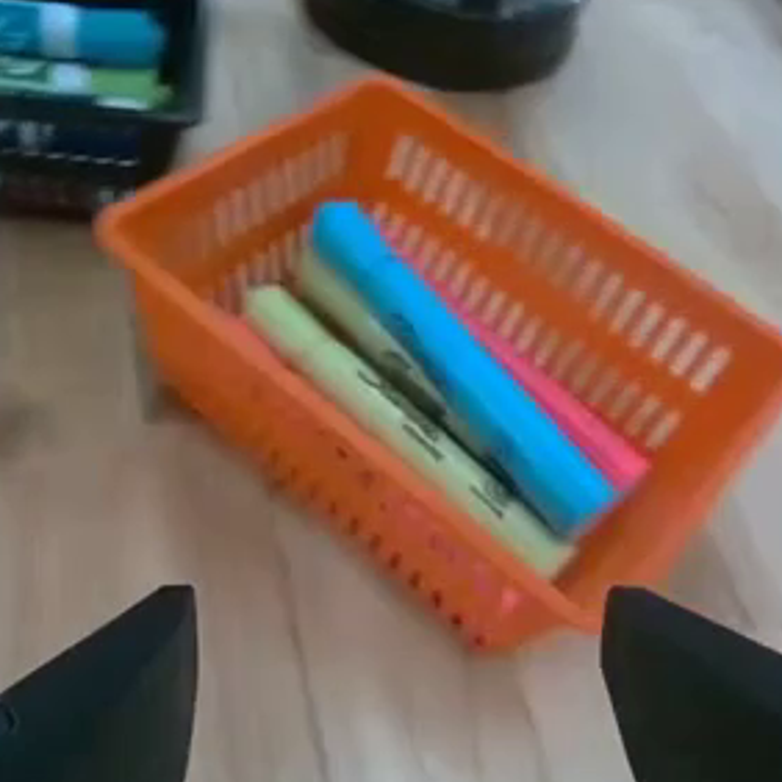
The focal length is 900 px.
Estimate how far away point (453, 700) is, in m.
0.22
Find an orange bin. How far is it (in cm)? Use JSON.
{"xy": [686, 372], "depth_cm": 25.1}
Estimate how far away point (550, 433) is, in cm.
22.9
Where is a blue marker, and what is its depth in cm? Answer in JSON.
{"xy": [564, 486], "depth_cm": 22.3}
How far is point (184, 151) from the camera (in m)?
0.33
